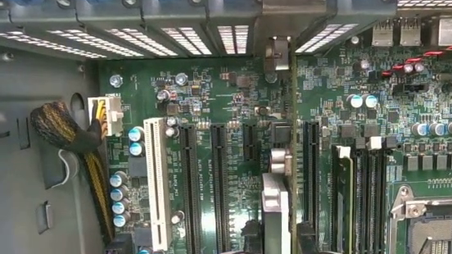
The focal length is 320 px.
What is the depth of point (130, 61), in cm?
20.8
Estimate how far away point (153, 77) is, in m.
0.210
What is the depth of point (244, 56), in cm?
20.9
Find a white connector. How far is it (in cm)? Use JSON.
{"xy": [153, 125], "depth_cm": 19.9}
